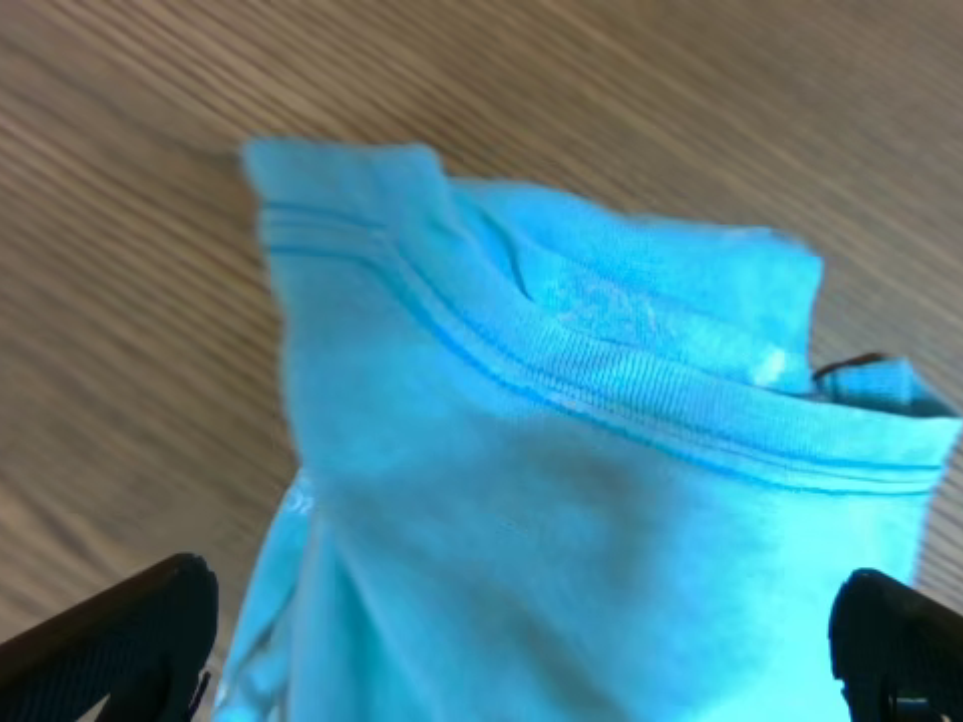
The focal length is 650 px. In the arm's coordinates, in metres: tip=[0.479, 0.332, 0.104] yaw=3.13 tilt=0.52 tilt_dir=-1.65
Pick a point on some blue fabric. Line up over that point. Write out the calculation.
Blue fabric: pixel (592, 502)
Going straight down, the gripper lands at: (513, 502)
Gap right in the picture: about 0.022 m
Gap up in the picture: about 0.000 m
Picture right, in the arm's axes = (cos(yaw), sin(yaw)) = (cos(3.13), sin(3.13)) = (-1.000, 0.012)
Picture up, in the arm's axes = (-sin(yaw), cos(yaw)) = (-0.012, -1.000)
Move = gap right * picture right + gap up * picture up = 0.022 * (-1.000, 0.012) + 0.000 * (-0.012, -1.000) = (-0.022, 0.000) m
Target = tip + move = (0.479, 0.332) + (-0.022, 0.000) = (0.457, 0.332) m
Distance to move = sqrt((-0.022)^2 + 0.000^2) = 0.022 m
Lined up before the move (within 0.02 m)? 0.022 >= 0.02, so no
